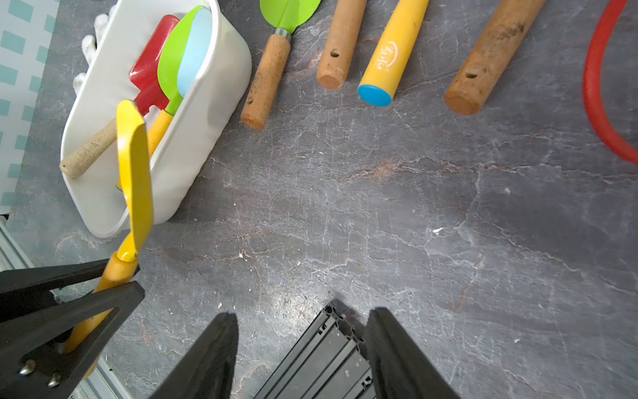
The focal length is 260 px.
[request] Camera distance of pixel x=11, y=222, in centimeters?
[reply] 47.9 cm
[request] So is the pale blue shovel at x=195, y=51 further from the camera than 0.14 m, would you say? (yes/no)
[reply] Yes
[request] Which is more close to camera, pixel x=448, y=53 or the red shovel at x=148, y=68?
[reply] Pixel x=448, y=53
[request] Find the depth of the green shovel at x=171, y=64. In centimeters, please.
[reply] 28.1 cm
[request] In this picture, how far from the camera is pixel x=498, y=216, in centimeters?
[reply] 17.7 cm
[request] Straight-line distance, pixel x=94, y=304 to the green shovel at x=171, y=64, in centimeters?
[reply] 24.4 cm
